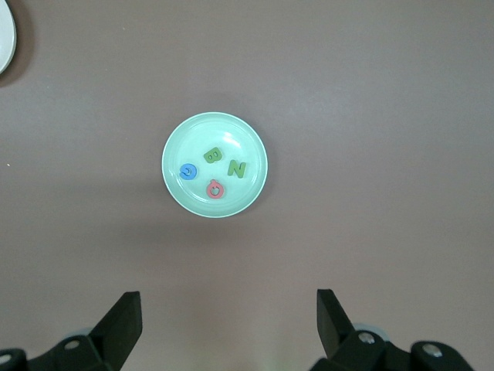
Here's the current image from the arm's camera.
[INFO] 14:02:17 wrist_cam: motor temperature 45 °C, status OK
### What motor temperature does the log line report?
45 °C

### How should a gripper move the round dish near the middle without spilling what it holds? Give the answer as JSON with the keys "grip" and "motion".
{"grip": "hold gently by the rim", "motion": "keep level and move slowly"}

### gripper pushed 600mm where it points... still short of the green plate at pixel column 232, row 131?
no

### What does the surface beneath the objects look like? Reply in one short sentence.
It is a plain, smooth, greyish-beige surface.

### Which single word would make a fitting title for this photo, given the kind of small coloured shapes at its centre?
Letters

